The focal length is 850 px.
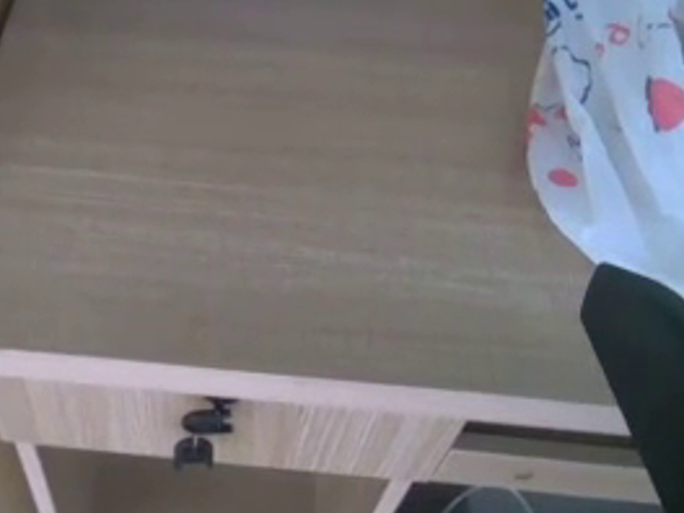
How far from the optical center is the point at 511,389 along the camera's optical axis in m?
0.452

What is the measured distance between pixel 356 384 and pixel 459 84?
0.247 meters

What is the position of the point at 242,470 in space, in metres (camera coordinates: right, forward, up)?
(-0.118, 1.012, -0.254)

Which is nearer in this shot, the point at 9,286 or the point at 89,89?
the point at 9,286

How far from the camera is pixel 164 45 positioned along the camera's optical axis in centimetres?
58.0

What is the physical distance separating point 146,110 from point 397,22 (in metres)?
0.197

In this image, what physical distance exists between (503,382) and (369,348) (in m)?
0.068

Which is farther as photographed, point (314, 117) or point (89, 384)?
point (314, 117)

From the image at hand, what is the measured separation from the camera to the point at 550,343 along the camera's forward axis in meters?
0.476

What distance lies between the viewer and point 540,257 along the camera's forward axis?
1.685 feet

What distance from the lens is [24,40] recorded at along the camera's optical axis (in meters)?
0.562

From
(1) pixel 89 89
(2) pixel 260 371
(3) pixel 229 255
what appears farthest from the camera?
(1) pixel 89 89

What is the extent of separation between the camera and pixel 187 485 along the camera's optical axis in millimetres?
983

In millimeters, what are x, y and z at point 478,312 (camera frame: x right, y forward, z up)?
(69, 481, -31)

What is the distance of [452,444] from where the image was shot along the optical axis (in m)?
0.527

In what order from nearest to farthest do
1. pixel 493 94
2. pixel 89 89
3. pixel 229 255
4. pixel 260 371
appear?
1. pixel 260 371
2. pixel 229 255
3. pixel 89 89
4. pixel 493 94

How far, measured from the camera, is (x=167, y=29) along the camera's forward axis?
590mm

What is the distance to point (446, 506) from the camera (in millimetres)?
1151

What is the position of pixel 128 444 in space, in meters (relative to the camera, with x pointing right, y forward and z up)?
(-0.128, 0.503, -0.113)

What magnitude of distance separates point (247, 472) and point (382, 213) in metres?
0.585

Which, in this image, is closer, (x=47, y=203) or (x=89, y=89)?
(x=47, y=203)

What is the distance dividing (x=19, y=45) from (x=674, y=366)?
53.0cm

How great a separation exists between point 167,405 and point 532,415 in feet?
0.618
